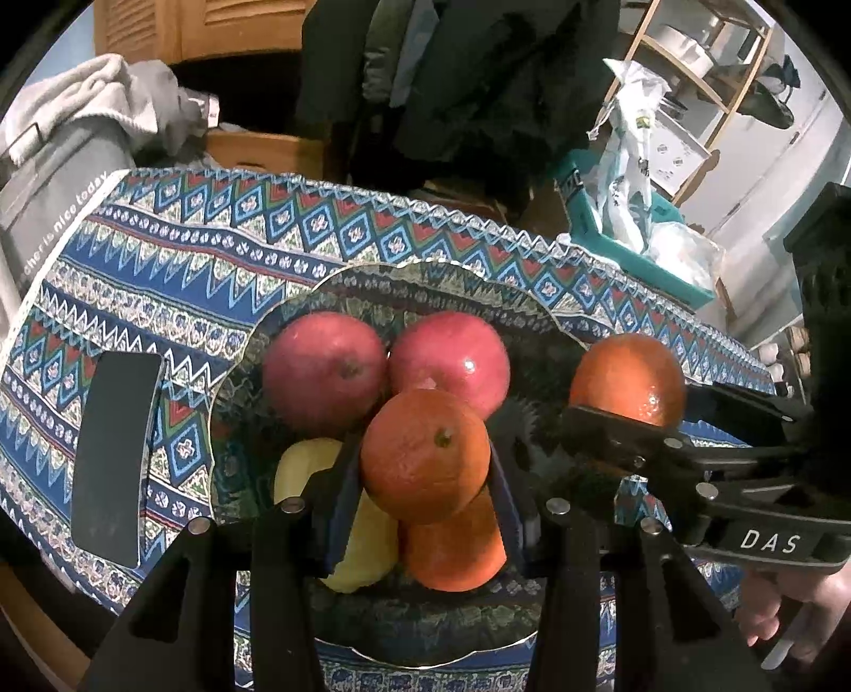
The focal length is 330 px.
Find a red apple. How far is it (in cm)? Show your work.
Pixel: (456, 354)
Endpoints: (394, 343), (509, 376)
Size in the image = √((509 - 394)² + (376 - 343)²) = 120 px
Actual size ≈ 7.0 cm
Depth = focal length × actual size / size in the image = 330 × 7.0 / 120 = 19.2 cm
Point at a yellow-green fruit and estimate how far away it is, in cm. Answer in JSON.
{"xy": [373, 539], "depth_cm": 13.4}
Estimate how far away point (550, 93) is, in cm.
36.1
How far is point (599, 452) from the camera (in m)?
0.098
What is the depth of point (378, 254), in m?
0.262
